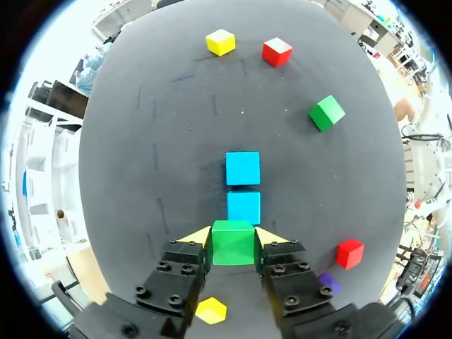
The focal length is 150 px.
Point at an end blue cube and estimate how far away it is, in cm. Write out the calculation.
Pixel: (242, 164)
Edges: (226, 168), (259, 168)
Span in pixels = 259 − 226 = 33 px
Real span ≈ 3.0 cm
Depth = focal length × real span ÷ span in pixels = 150 × 3.0 ÷ 33 = 13.6 cm
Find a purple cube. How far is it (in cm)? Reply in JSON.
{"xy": [327, 279], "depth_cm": 13.6}
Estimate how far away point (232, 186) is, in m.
0.163
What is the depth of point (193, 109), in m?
0.169
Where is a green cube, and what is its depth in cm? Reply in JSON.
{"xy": [327, 112], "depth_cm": 13.1}
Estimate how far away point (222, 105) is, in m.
0.168
